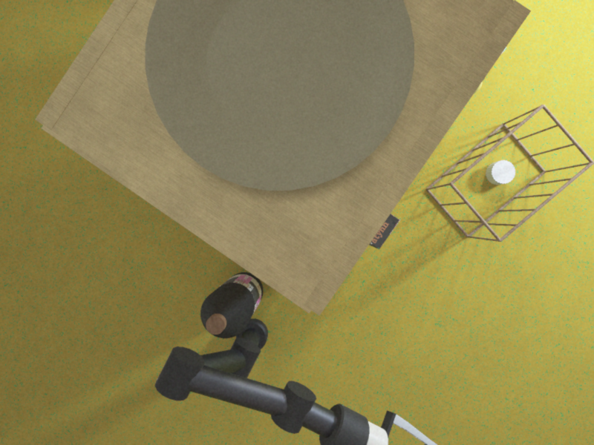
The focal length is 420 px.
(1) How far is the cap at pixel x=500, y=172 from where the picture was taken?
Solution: 93.2 centimetres.
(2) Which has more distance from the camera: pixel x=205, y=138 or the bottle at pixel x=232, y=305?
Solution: The bottle at pixel x=232, y=305.
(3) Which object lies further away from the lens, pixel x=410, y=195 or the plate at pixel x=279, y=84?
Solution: Pixel x=410, y=195.
